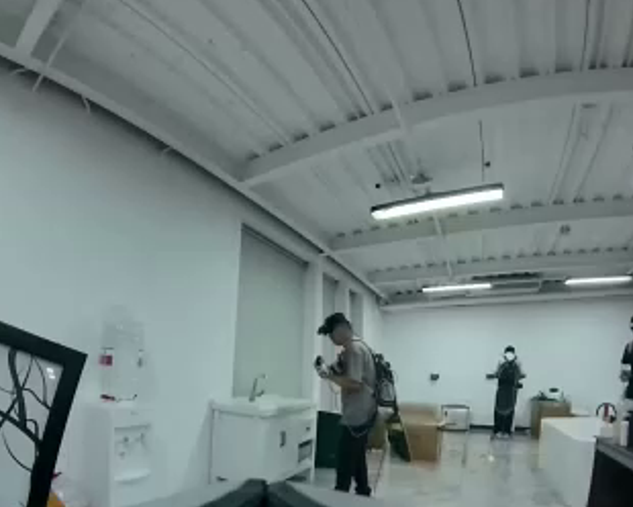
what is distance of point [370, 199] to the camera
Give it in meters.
3.53 m
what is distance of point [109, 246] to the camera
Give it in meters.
1.73 m
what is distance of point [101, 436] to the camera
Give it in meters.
1.20 m
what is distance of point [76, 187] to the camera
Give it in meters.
1.60 m
